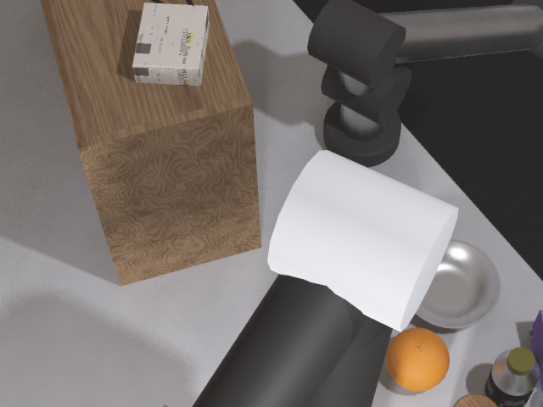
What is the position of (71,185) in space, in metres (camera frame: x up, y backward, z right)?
(0.025, -1.506, -0.277)

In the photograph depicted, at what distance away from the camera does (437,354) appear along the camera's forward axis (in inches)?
51.05

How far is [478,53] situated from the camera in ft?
4.700

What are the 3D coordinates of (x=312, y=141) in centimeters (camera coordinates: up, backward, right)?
(8.8, -153.6, 5.8)

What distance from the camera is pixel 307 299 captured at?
847 millimetres

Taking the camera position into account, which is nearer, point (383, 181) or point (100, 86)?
point (383, 181)

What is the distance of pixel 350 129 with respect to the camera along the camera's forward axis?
4.842ft

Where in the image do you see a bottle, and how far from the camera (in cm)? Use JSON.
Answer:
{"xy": [512, 378], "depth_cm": 125.2}

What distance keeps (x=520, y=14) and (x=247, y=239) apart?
18.65 inches

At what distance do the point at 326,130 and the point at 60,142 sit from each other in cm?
37.7

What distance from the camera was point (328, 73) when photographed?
1.405 meters

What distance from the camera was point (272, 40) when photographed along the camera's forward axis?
163.0 centimetres

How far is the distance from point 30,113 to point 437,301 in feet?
2.102

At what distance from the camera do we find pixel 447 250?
55.92 inches

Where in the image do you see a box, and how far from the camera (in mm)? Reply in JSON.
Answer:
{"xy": [171, 44], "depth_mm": 1176}

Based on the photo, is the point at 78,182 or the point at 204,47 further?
the point at 78,182

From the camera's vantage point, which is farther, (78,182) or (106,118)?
(78,182)

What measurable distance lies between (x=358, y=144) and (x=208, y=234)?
257 mm

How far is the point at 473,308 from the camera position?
139.1 cm
